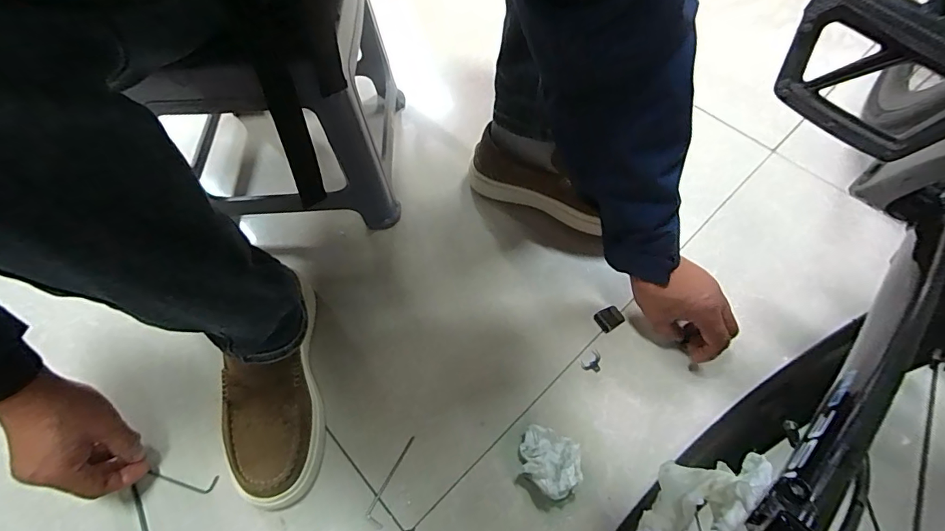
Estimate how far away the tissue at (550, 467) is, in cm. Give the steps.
Edges: (550, 428), (550, 499)
Physical size ≈ 7.9 cm
Size in pixels = 499 - 428 = 71 px
Focal length ≈ 440 px
Distance = focal length * physical size / size in pixels = 440 * 7.9 / 71 = 49.0 cm
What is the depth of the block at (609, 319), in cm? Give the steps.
Edges: (598, 326), (619, 310)
Physical size ≈ 3.4 cm
Size in pixels = sqrt((619 - 598)^2 + (326 - 310)^2) = 26 px
Distance = focal length * physical size / size in pixels = 440 * 3.4 / 26 = 57.5 cm
